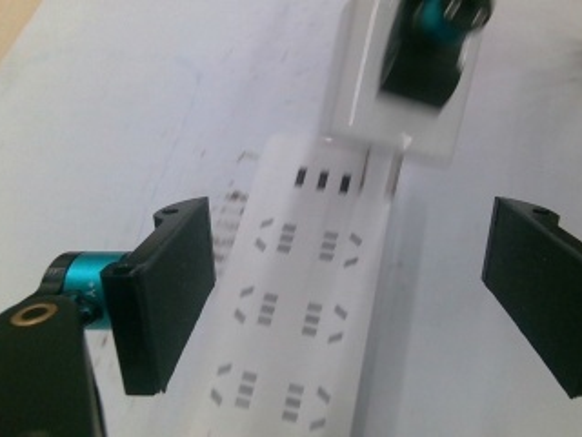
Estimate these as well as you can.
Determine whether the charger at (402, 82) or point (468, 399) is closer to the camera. the charger at (402, 82)
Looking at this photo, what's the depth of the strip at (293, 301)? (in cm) 21.7 cm
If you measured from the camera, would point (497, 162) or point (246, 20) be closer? point (497, 162)
